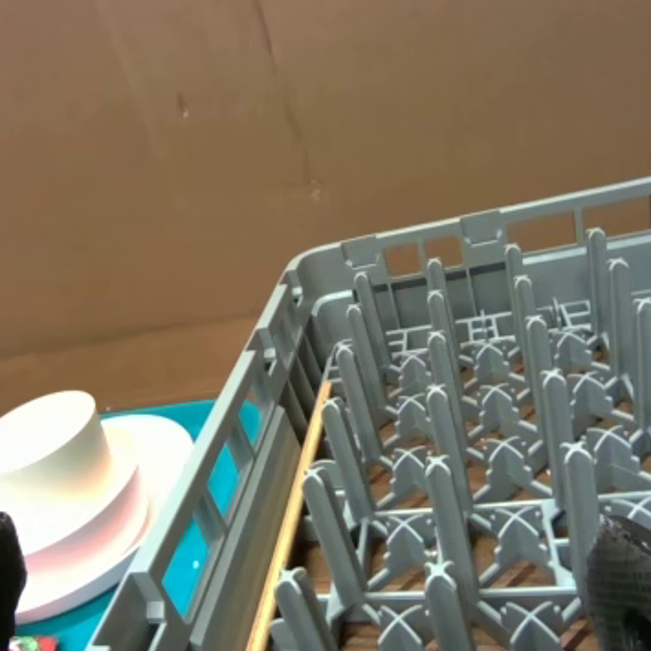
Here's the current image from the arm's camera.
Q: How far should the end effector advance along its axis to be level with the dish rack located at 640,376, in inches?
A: The approach depth from the fingertips to the dish rack located at 640,376 is about 8.3 inches.
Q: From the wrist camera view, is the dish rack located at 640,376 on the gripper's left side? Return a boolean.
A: False
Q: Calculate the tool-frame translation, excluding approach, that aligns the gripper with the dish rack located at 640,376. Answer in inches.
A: To center the dish rack located at 640,376 on the tool axis, the gripper moves 7.2 inches to the right and 3.4 inches down.
